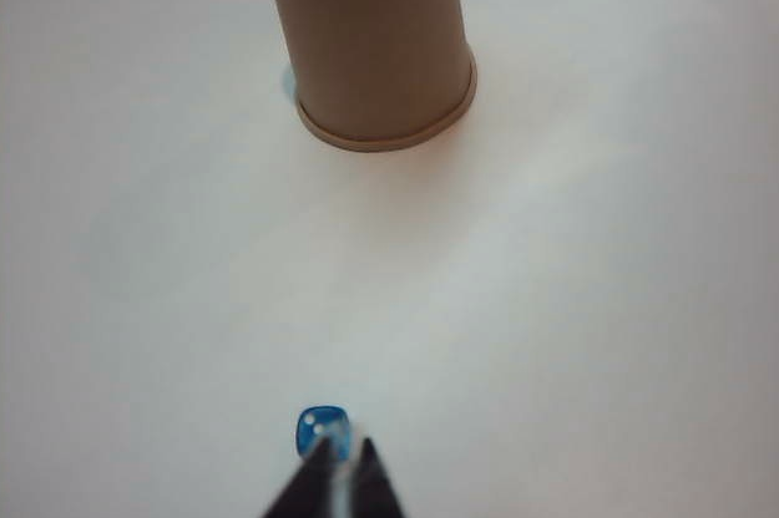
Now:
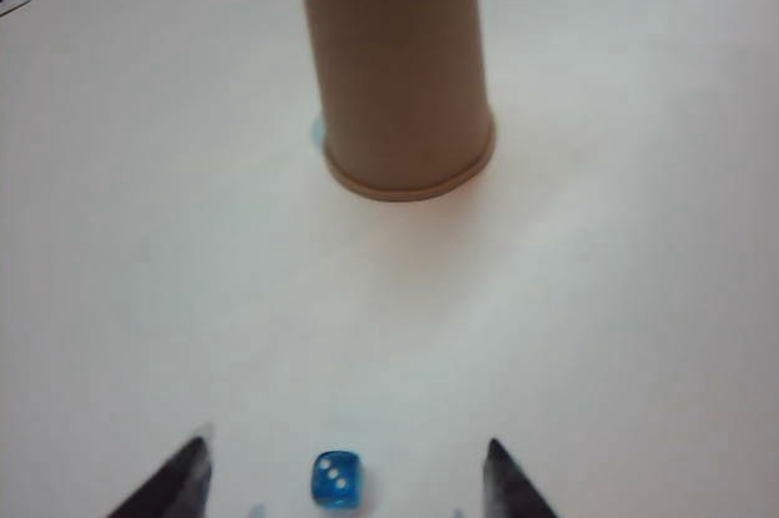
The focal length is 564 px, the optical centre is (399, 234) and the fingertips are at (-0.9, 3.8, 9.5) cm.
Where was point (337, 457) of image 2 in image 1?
[321, 413]
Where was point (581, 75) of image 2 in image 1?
[565, 11]
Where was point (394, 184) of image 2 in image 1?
[372, 134]
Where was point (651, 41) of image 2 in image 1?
out of view
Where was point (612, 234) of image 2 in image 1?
[600, 174]
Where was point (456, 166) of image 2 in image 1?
[436, 111]
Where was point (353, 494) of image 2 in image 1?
[339, 448]
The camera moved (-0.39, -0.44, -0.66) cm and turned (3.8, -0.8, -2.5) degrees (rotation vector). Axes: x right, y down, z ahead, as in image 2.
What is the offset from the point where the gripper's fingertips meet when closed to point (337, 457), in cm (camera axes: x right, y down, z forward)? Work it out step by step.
Match in image 1: (321, 413)
Lens distortion: small
With the camera's turn undone = (321, 413) rotated by (-3.8, 0.8, 2.5) degrees = (319, 451)
Disparity in x = 319 − 337 = -18 px
Pixels from centre = 319 − 399 = -80 px
Depth = (focal length × move right − pixels from centre × move ahead) ÷ disparity = (564 × (-0.39) − (-80) × (-0.66)) ÷ (-18) = (-219.96 − 52.8) ÷ (-18) = -272.76 ÷ (-18) = 15.2 cm
Right of the camera = (x − centre x) × depth ÷ focal length = (337 − 399) × 15.2 ÷ 564 = -1.7 cm
Down from the camera = (y − centre y) × depth ÷ focal length = (457 − 234) × 15.2 ÷ 564 = 6.0 cm
From the fingertips = (right, down, depth) − fingertips = (-1.7, 6.0, 15.2) − (-0.9, 3.8, 9.5) = (-0.8, 2.2, 5.7) cm
Between the fingers? no
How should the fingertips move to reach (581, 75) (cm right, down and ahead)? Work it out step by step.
Match in image 1: (565, 11)
Lens distortion: small
With the camera's turn undone = (565, 11) rotated by (-3.8, 0.8, 2.5) degrees = (578, 60)
Disparity in y = 60 − 75 = -15 px
Pixels from centre = 60 − 234 = -174 px
Depth = (focal length × move down − pixels from centre × move ahead) ÷ disparity = (564 × (-0.44) − (-174) × (-0.66)) ÷ (-15) = (-248.16 − 114.84) ÷ (-15) = -363 ÷ (-15) = 24.2 cm
Right of the camera = (x − centre x) × depth ÷ focal length = (581 − 399) × 24.2 ÷ 564 = 7.8 cm
Down from the camera = (y − centre y) × depth ÷ focal length = (75 − 234) × 24.2 ÷ 564 = -6.8 cm
From the fingertips = (right, down, depth) − fingertips = (7.8, -6.8, 24.2) − (-0.9, 3.8, 9.5) = (8.7, -10.6, 14.7) cm
Between the fingers? no
